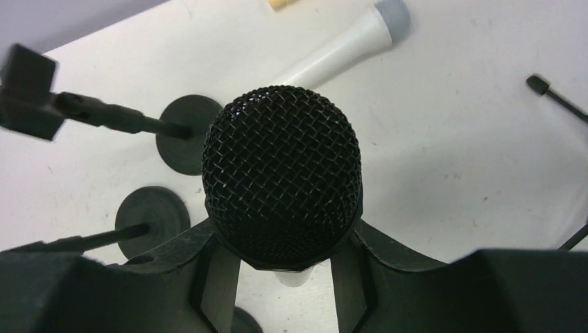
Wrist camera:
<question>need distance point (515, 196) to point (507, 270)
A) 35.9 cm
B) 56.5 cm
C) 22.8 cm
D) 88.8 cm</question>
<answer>A</answer>
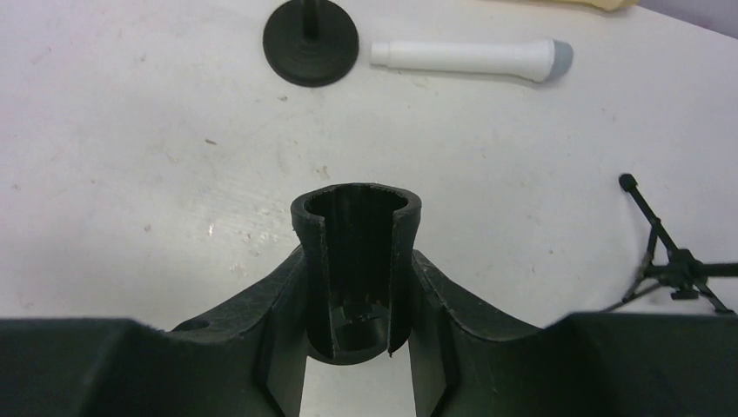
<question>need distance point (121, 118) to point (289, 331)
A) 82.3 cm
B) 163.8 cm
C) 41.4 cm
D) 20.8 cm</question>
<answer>C</answer>
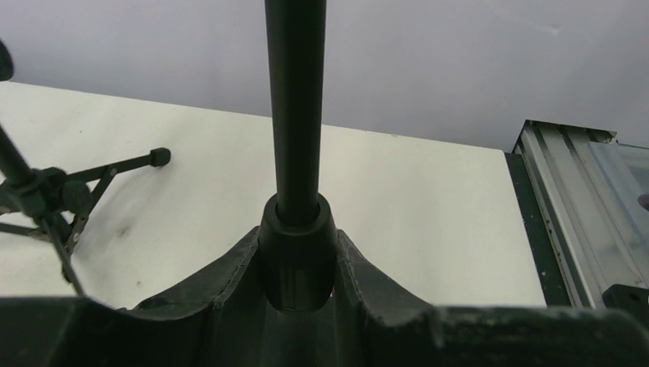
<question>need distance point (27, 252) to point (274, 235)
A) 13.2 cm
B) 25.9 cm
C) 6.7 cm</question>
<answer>B</answer>
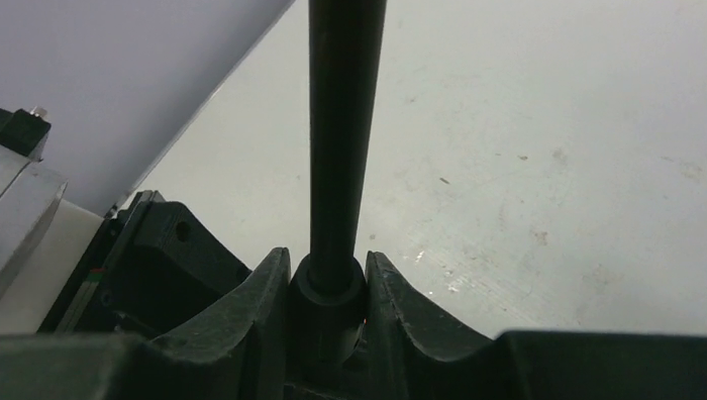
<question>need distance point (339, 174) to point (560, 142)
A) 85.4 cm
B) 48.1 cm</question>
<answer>B</answer>
